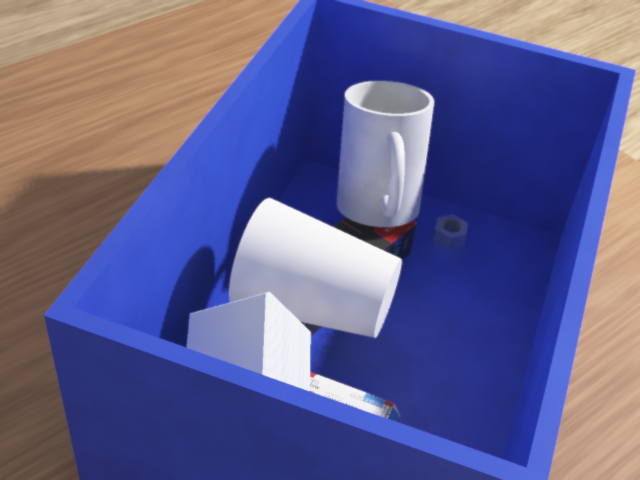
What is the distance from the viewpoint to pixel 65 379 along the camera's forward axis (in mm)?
493

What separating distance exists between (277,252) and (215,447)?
0.15 m

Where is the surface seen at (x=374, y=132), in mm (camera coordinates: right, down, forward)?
(40, -79, 660)

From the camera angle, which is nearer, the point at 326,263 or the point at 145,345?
the point at 145,345

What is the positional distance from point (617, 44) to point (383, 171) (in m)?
1.74

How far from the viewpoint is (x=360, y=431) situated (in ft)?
1.39

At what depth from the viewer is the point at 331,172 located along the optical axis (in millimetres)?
816

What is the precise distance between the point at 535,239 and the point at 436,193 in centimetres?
9.5

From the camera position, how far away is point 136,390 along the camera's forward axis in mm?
473

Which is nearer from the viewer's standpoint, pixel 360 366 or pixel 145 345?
pixel 145 345

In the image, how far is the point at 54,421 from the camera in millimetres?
611

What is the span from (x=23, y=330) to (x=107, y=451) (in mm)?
174

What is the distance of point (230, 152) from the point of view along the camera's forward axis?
62.4cm

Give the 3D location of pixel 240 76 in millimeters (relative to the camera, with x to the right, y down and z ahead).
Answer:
(-55, -114, 623)

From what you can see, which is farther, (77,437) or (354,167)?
(354,167)

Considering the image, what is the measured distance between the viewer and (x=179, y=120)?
0.86 metres

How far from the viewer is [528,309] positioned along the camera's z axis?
713 mm
